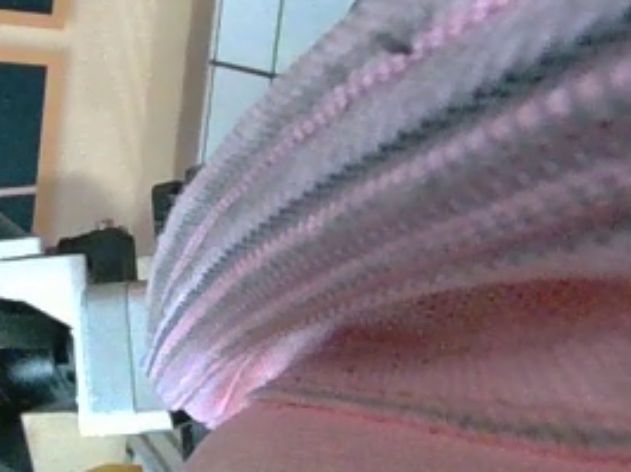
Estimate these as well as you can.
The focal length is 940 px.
Is it the case that point (x=330, y=5) is closer to the camera than point (x=148, y=160)?
1) Yes 2) No
=> 1
Looking at this photo, what's the depth of point (x=122, y=79)?
1) 4429 millimetres 2) 2497 millimetres 3) 1408 millimetres 4) 793 millimetres
=> 4
Distance of point (x=86, y=195) relative to point (x=148, y=160)?
1) 33 millimetres 2) 17 millimetres 3) 64 millimetres
=> 3
what depth is point (x=86, y=195) at
1) 464 millimetres 2) 1401 millimetres 3) 807 millimetres
=> 3
What's the distance from my viewpoint to point (x=126, y=337)?
1) 259 millimetres 2) 386 millimetres
=> 1
